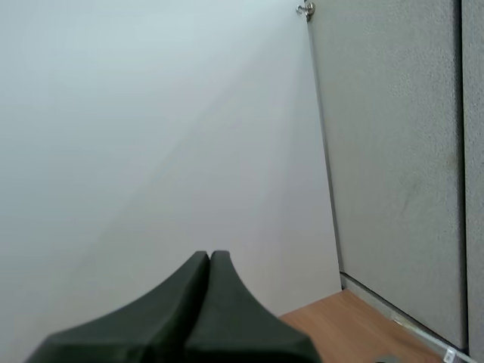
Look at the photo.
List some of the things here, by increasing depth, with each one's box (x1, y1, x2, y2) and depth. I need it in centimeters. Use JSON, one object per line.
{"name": "gray object", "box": [309, 0, 466, 347], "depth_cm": 43.9}
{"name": "white board", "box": [0, 0, 340, 363], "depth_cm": 49.5}

